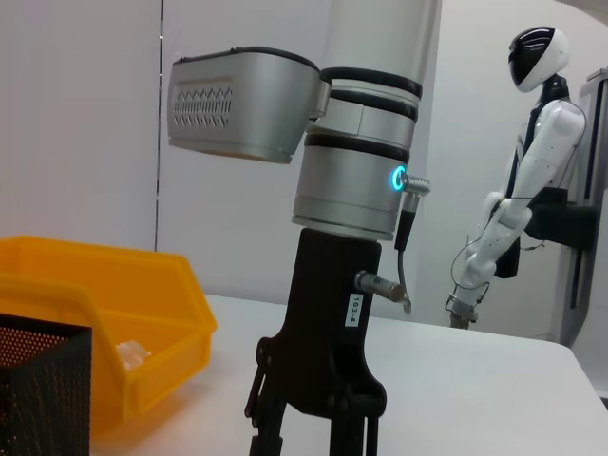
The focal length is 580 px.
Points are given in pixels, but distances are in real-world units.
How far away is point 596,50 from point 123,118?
2.118 metres

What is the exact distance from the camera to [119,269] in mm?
540

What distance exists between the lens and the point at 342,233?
0.942ft

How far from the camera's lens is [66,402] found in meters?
0.329

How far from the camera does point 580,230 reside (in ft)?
6.219

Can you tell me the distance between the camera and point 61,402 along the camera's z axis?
325mm

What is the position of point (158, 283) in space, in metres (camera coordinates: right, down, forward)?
(-0.127, 0.048, 0.529)

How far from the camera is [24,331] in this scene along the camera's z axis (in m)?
0.361

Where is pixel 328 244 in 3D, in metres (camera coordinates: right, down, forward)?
(0.015, 0.007, 0.292)

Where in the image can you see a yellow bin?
(104, 313)

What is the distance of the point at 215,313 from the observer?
0.768 meters

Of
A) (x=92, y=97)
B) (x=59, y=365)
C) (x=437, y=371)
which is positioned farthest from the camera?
(x=92, y=97)

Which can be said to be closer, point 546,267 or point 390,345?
point 390,345

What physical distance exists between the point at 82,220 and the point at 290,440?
0.417 meters

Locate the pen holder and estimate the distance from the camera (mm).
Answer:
(37, 380), 302 mm

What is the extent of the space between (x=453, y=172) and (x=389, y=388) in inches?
78.09

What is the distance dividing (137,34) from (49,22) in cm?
17.9

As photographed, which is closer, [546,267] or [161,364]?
[161,364]

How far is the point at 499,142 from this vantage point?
2.378 metres
